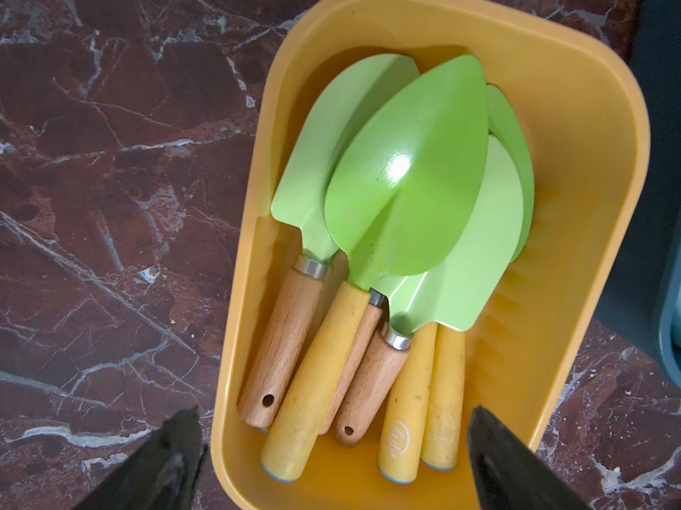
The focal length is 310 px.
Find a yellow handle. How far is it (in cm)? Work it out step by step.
Position in the image: (406, 406)
Edges: (394, 481), (419, 329)
Apparent span = sqrt((419 - 394)^2 + (481 - 329)^2) = 154 px
Actual span ≈ 8.6 cm
Depth = focal length * actual span / apparent span = 310 * 8.6 / 154 = 17.3 cm
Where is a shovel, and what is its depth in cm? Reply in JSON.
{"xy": [372, 79], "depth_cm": 14.4}
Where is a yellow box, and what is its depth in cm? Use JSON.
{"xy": [568, 85], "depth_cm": 13.8}
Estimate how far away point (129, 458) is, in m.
0.074
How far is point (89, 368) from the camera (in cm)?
21.5
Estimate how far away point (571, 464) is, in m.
0.248
